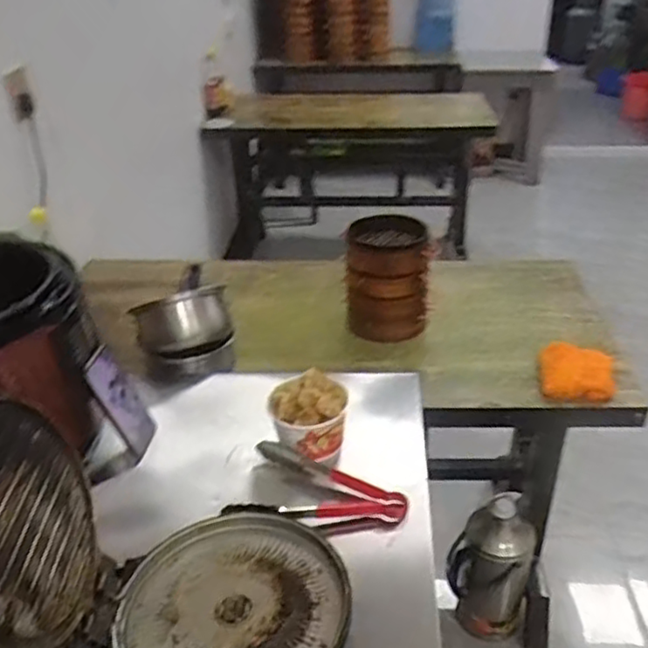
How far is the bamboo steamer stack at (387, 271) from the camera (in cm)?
137.6
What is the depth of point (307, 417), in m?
0.921
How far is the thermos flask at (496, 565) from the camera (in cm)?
156.4
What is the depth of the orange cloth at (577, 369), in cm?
124.6
